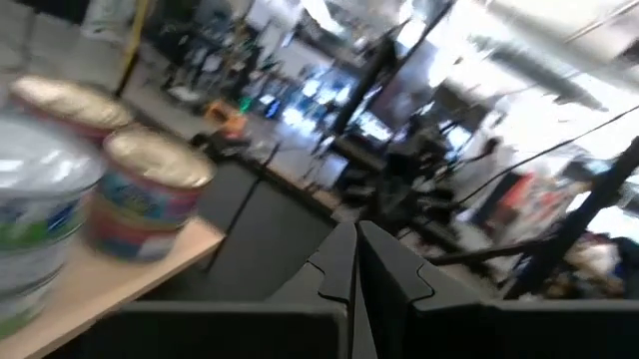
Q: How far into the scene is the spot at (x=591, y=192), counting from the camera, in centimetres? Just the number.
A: 62.9
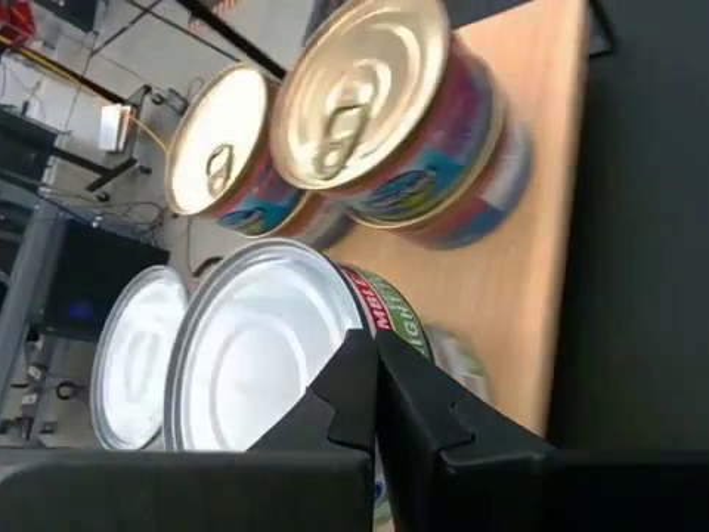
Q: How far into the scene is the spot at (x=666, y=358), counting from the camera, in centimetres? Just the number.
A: 20.2
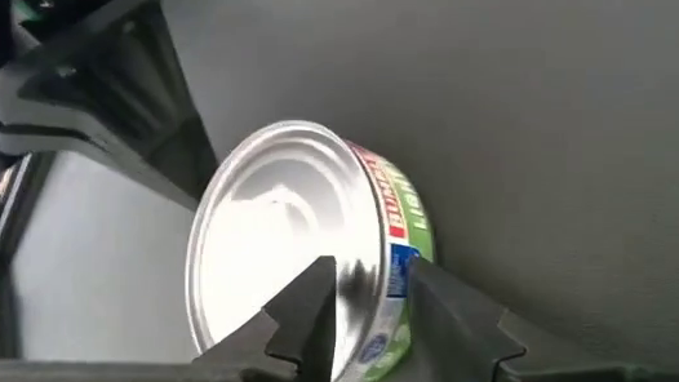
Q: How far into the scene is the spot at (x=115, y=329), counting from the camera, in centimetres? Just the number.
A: 25.6
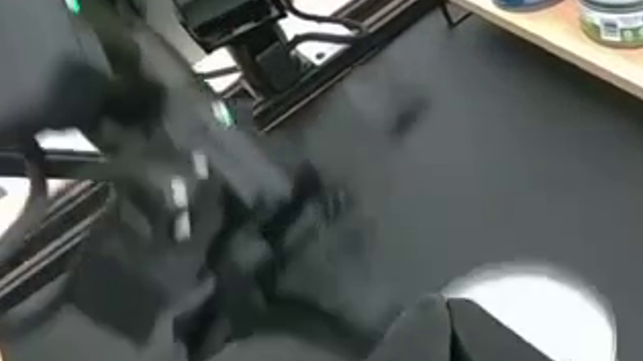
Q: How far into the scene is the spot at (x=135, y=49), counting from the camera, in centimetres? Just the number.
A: 25.0
